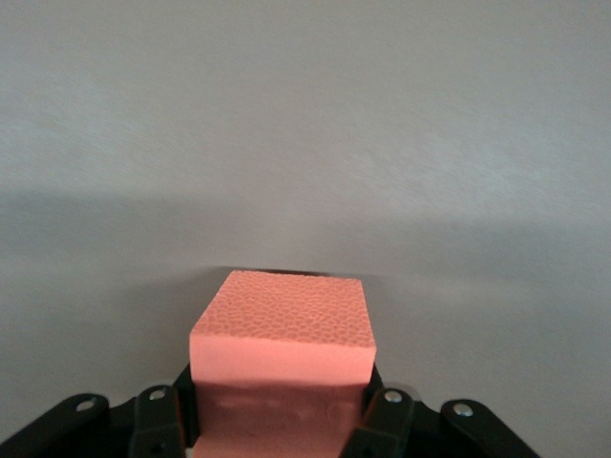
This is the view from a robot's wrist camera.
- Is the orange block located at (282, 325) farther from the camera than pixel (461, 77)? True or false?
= false
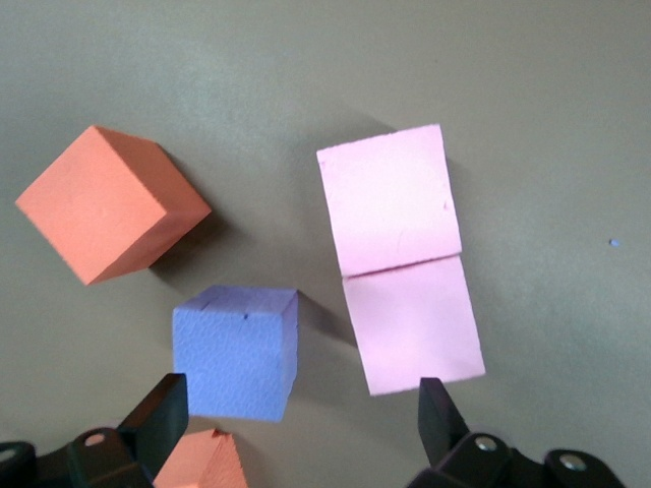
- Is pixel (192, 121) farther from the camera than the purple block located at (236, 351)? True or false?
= true
